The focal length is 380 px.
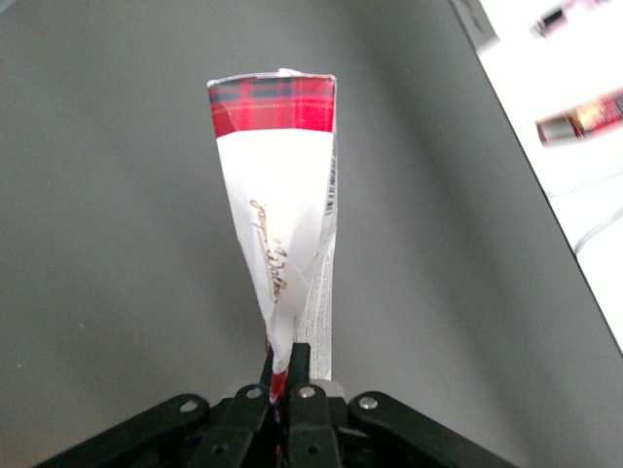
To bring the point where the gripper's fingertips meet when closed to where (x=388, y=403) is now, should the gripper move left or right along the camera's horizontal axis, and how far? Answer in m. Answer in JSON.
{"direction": "right", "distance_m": 0.034}

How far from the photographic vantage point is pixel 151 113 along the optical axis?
0.503 m

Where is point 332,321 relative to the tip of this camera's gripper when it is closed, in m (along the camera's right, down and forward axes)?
(0.039, 0.068, 0.392)

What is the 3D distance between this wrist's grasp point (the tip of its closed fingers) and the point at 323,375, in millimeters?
57

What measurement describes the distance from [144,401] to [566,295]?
0.653 m

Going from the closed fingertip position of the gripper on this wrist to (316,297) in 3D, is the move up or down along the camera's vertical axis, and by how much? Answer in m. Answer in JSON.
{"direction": "up", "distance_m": 0.029}

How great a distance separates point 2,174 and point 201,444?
0.594 meters

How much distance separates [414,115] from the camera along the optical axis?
51.5cm

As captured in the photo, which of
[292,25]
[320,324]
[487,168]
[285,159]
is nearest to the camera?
[285,159]

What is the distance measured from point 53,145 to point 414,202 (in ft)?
1.639

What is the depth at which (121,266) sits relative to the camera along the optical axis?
0.534m

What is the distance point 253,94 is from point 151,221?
1.473 feet

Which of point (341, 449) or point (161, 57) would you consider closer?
point (341, 449)

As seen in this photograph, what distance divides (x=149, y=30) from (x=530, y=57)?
505 mm

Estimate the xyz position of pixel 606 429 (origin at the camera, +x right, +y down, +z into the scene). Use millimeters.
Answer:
(465, 302, 599)

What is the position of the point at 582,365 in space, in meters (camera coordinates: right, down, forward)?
(0.415, 0.195, 0.581)

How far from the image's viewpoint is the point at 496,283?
55.6cm

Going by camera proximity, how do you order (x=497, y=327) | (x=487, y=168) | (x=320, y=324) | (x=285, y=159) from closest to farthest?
(x=285, y=159) < (x=320, y=324) < (x=487, y=168) < (x=497, y=327)

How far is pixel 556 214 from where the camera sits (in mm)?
535

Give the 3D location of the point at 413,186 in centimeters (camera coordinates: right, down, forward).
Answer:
(13.9, -7.3, 53.0)

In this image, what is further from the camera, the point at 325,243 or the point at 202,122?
the point at 202,122

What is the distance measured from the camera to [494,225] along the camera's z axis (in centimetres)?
54.2

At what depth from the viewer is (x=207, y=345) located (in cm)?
55.6

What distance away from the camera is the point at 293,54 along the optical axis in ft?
1.634

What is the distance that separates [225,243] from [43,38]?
0.349 meters

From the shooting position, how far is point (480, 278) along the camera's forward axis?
55.4 cm
